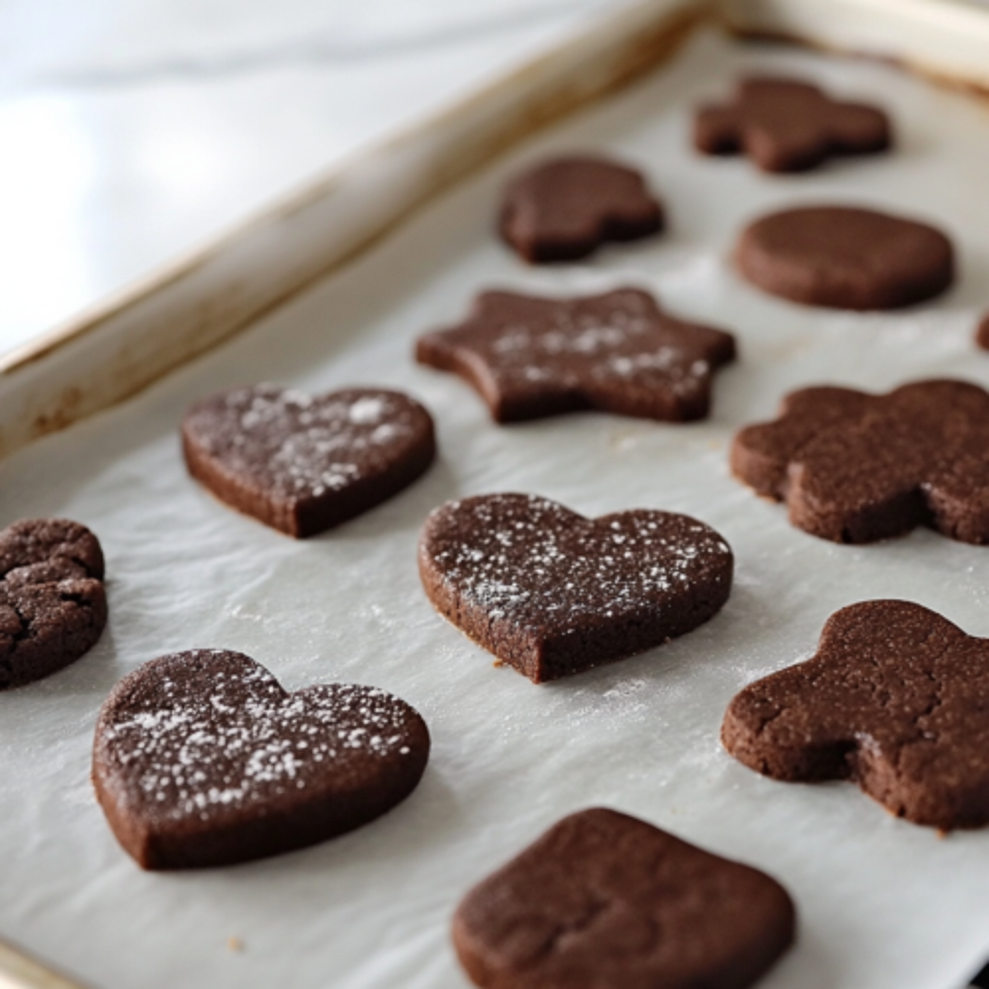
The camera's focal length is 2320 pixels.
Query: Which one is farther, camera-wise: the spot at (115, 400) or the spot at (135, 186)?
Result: I think the spot at (135, 186).
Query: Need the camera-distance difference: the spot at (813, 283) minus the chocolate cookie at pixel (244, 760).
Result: My estimate is 5.6 inches.
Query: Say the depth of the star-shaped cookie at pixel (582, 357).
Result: 20.9 inches or so.
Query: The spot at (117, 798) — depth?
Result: 16.1 inches, roughly.
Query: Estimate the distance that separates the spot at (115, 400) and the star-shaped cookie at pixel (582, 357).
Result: roughly 4.2 inches
